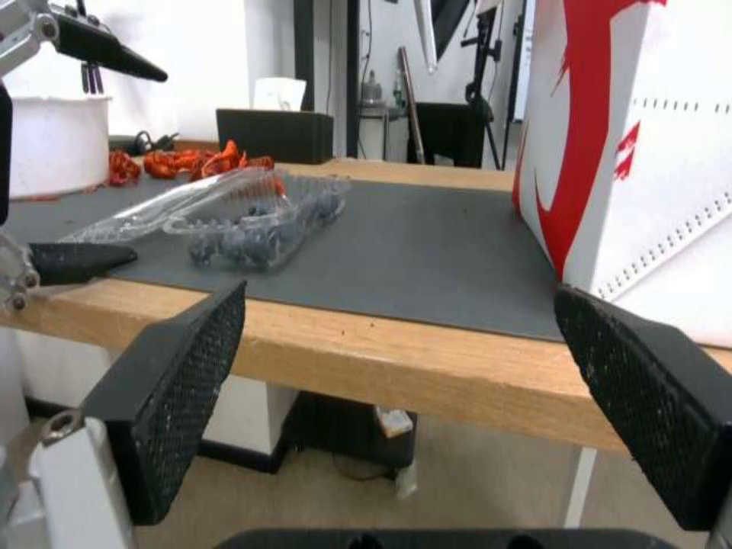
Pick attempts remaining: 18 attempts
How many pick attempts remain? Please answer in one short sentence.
There are 18 pick attempts remaining.

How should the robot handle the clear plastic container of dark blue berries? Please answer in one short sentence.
It should grip the container gently and keep it level so that the berries are neither crushed nor spilled.

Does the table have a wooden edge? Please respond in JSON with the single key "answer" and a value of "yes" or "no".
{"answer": "yes"}

Between the surface at 634,330 and the surface at 572,214, which is nearer the lens?
It looks like the surface at 634,330 is nearer.

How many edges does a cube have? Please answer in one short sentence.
A cube has twelve edges.

Is the spot at pixel 634,153 less than 10 cm away from where the picture was taken? True or false?
False.

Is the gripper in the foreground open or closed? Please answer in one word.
Open

